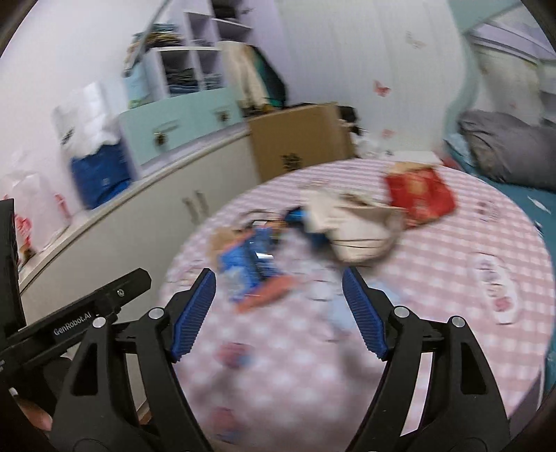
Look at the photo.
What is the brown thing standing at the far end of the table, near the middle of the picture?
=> A cardboard box
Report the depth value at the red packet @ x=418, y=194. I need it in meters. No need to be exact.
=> 0.23 metres
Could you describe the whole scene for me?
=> A black gripper points toward a table covered with a white cloth that has pink and purple markings. Several loose, crumpled-looking items in blue, beige and red lie in the middle of it. Behind are pale cabinets, shelves with folded fabric, and a plain light wall, all rather blurry.
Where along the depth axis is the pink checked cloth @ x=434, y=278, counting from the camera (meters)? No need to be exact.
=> 0.17 metres
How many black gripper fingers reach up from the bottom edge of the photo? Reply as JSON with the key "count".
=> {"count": 2}
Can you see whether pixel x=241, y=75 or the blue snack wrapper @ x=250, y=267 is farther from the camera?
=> Pixel x=241, y=75
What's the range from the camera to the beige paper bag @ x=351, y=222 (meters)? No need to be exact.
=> 0.22 metres
